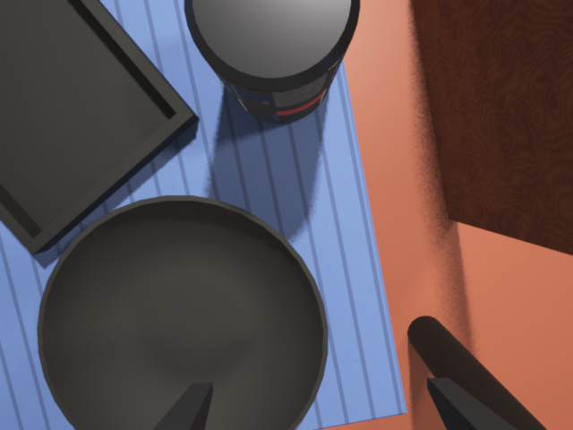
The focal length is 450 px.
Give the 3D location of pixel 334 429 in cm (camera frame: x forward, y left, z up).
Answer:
(115.6, -12.3, -54.9)

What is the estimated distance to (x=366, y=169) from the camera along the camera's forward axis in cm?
109.4

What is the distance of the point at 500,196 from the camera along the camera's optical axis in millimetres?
802

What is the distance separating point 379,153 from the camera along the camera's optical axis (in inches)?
42.91

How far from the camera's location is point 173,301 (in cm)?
29.6

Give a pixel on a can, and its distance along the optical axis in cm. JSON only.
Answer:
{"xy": [274, 50], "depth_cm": 16.6}

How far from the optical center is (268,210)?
0.294m

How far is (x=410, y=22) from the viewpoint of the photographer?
1061 millimetres

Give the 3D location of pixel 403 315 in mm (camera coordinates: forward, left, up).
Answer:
(1126, -292, -251)

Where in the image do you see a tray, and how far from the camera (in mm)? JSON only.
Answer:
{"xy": [74, 115], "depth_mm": 286}

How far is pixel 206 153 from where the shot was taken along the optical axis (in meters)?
0.291

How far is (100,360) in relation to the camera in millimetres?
289

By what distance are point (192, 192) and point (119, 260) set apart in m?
0.063

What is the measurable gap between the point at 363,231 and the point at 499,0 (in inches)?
22.61

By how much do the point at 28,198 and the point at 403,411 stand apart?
0.285 metres

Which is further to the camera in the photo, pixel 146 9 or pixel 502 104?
pixel 502 104

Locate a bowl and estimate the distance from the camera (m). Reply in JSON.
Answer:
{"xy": [182, 319], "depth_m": 0.297}

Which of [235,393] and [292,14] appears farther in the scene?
[235,393]

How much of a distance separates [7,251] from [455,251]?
3.319 ft

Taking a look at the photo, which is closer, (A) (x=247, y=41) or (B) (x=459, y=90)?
(A) (x=247, y=41)
